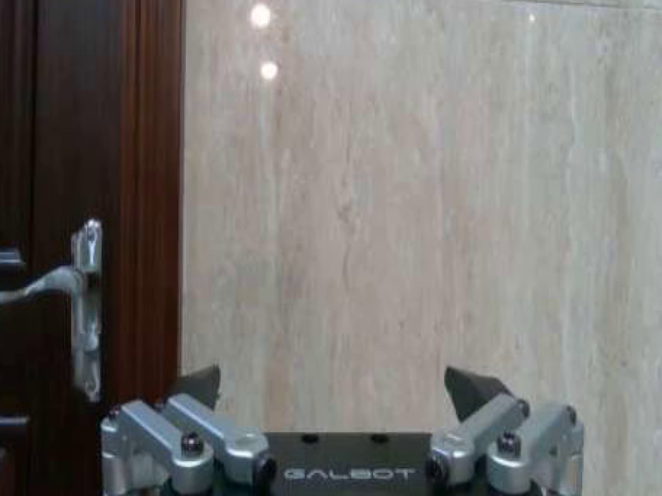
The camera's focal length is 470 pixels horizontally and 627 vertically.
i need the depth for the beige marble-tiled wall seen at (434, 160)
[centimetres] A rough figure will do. approximately 47 centimetres
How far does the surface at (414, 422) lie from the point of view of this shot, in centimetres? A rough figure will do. approximately 47 centimetres
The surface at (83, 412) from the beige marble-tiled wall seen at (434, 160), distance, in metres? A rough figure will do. approximately 0.44 metres
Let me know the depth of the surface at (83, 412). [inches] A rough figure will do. approximately 21 inches
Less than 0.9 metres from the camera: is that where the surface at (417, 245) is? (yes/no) yes
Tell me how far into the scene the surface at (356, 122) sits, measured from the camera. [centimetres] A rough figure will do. approximately 46 centimetres
